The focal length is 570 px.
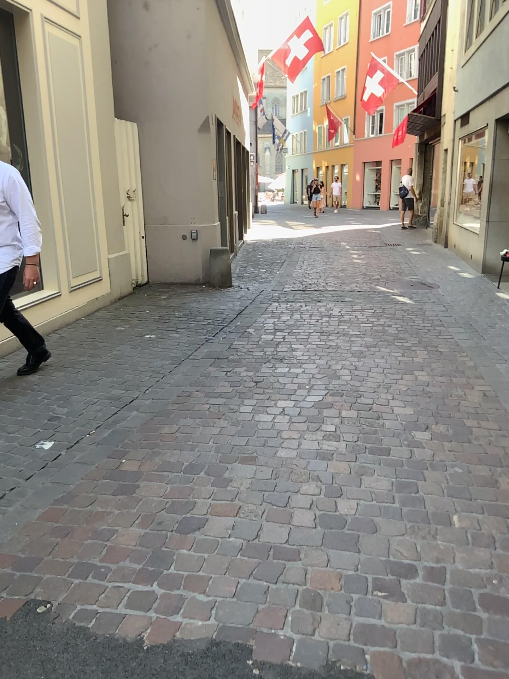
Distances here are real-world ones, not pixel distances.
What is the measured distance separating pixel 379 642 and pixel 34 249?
3046 millimetres

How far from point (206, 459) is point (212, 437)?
26 cm

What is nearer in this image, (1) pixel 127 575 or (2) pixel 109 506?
(1) pixel 127 575

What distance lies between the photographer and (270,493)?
8.28 feet

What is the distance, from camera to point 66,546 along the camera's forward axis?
2176 millimetres

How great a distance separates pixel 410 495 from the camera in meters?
2.49

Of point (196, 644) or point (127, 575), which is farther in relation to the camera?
point (127, 575)

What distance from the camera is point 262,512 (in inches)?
93.7

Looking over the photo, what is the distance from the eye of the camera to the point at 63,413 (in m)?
3.51

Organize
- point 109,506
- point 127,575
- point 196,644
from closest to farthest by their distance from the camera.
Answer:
point 196,644, point 127,575, point 109,506

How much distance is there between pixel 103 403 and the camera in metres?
3.68

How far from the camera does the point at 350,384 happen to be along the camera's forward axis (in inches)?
154

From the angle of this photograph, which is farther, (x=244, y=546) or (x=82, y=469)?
(x=82, y=469)

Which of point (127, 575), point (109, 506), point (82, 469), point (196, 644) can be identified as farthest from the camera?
point (82, 469)

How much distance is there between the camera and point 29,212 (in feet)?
11.9

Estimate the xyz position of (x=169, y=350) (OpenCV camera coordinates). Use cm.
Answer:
(-73, 11, 481)

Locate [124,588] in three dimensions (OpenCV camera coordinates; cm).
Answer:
(-45, 86, 193)

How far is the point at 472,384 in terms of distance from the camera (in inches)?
153

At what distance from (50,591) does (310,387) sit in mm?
2284

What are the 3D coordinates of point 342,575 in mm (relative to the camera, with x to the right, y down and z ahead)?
(302, 831, 1977)

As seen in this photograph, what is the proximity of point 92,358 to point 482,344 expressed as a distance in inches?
130

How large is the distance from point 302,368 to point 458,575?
7.90ft

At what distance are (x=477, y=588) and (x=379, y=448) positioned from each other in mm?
1078
